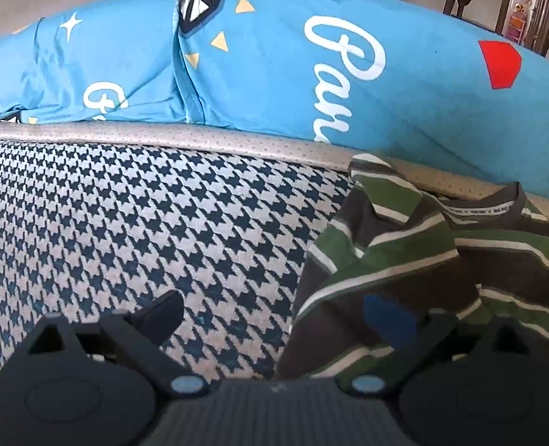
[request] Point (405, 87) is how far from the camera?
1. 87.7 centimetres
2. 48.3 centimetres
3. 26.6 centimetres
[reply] 3. 26.6 centimetres
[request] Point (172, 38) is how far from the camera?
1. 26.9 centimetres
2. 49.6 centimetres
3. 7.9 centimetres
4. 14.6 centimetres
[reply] 1. 26.9 centimetres
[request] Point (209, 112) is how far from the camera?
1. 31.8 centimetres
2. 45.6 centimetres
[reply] 1. 31.8 centimetres
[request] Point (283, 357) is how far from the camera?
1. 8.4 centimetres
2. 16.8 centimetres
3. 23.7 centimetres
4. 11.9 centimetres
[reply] 2. 16.8 centimetres
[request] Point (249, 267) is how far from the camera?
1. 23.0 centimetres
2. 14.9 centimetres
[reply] 1. 23.0 centimetres
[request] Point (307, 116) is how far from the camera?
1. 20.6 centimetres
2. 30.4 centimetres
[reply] 2. 30.4 centimetres
